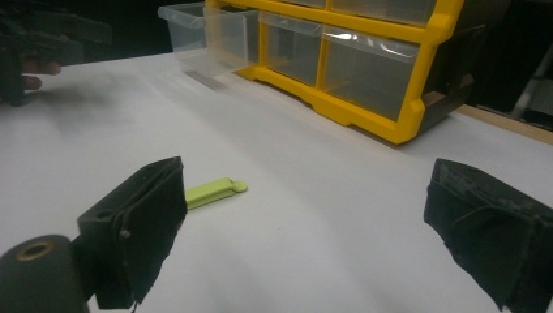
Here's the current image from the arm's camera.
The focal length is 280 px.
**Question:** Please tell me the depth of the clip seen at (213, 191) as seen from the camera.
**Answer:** The clip seen at (213, 191) has a depth from the camera of 23cm.

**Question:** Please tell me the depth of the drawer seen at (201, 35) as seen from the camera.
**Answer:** The drawer seen at (201, 35) has a depth from the camera of 38cm.

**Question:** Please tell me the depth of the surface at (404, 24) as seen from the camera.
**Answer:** The surface at (404, 24) has a depth from the camera of 26cm.

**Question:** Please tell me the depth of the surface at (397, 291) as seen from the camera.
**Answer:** The surface at (397, 291) has a depth from the camera of 17cm.

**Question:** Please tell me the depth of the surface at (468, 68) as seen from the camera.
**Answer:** The surface at (468, 68) has a depth from the camera of 33cm.

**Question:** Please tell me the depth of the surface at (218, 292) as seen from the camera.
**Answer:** The surface at (218, 292) has a depth from the camera of 17cm.

